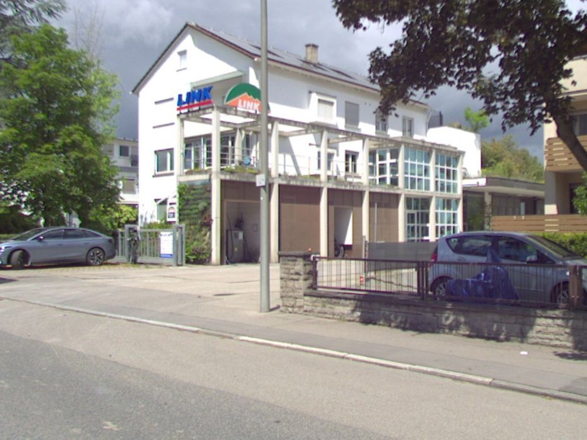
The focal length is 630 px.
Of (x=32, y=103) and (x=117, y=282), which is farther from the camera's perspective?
(x=32, y=103)

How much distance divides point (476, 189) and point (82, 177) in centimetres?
2453

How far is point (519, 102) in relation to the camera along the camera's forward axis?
8.37 m

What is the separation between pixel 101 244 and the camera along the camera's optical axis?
25.8m

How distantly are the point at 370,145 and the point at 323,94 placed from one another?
4.46 meters

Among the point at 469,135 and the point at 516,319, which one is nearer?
the point at 516,319

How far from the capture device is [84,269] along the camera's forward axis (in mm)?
25982

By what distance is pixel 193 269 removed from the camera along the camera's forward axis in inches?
1010

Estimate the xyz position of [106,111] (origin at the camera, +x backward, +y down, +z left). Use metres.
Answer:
(-32.27, -5.29, 9.28)

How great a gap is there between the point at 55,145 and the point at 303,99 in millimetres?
12810

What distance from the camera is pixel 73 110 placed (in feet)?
91.3

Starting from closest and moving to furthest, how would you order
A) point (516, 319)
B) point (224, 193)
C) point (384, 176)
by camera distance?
point (516, 319) < point (224, 193) < point (384, 176)

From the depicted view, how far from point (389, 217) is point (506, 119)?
26806 millimetres

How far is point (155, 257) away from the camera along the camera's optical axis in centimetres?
2792

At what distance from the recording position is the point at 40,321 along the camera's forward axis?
11.3 meters

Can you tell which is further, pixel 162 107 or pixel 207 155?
pixel 162 107

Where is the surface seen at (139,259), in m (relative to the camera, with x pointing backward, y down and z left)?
(-27.14, 1.63, 6.43)

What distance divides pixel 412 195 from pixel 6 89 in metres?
21.4

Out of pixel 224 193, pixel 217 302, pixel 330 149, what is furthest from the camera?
pixel 330 149

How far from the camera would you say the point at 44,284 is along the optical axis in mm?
18862

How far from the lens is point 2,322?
36.5 ft

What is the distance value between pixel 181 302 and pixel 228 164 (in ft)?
59.8

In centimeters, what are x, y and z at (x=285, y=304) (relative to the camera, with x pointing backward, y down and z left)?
(-1347, 174, 15)
